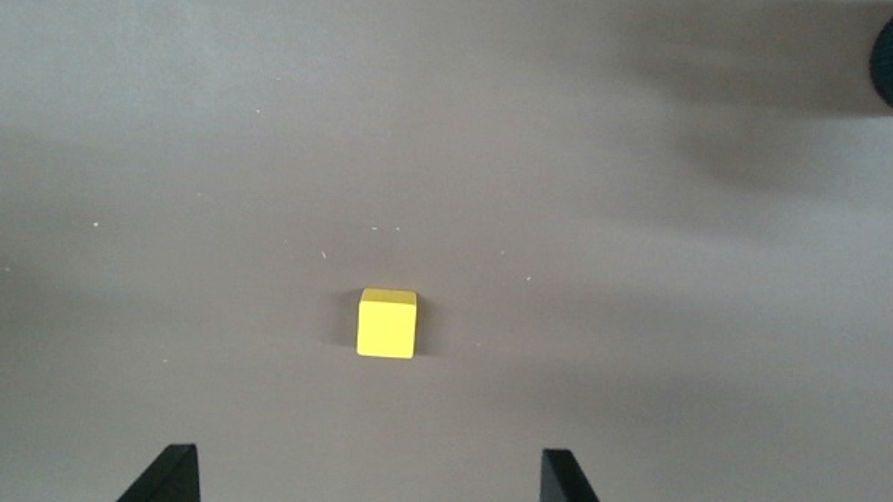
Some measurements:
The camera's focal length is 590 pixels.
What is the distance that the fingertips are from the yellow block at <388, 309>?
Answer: My estimate: 0.344 m.
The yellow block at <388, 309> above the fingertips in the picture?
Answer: Yes.
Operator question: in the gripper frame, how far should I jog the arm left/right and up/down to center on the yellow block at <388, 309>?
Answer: Shift 0.008 m left and 0.031 m down.
